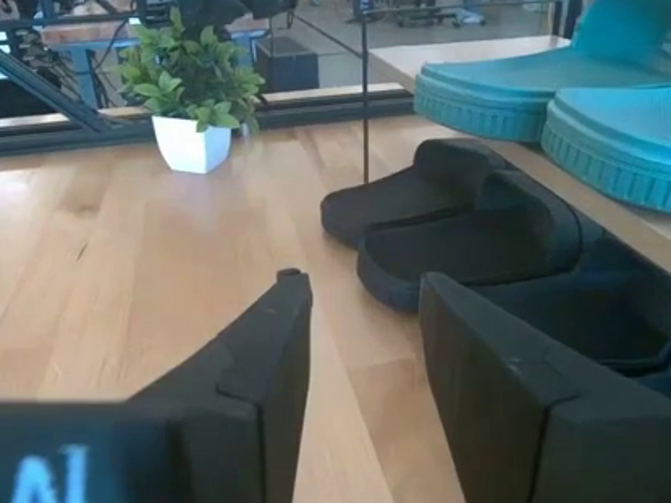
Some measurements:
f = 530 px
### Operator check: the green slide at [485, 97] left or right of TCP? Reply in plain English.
To center on the green slide at [485, 97], the arm must translate right.

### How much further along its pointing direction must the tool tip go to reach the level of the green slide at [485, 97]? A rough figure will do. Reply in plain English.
The forward offset of the green slide at [485, 97] from the gripper's fingertips along the gripper's axis is 15 cm.

